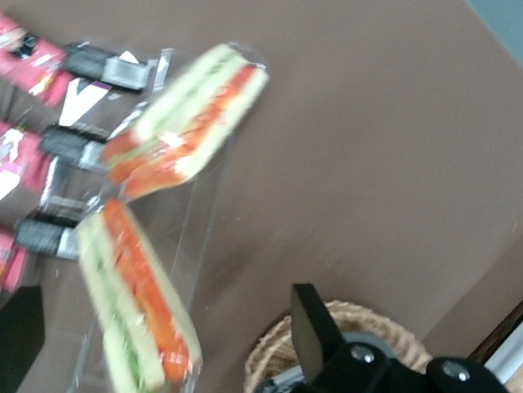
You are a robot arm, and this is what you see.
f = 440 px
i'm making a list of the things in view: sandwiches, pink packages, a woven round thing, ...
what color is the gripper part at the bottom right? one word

black

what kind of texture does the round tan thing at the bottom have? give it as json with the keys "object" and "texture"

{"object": "round tan thing", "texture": "woven"}

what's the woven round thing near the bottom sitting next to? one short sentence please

it's next to the black gripper part with the shiny screws.

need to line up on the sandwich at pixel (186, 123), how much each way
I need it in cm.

right 0.1, up 4.8

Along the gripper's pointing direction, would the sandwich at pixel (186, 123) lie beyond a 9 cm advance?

yes

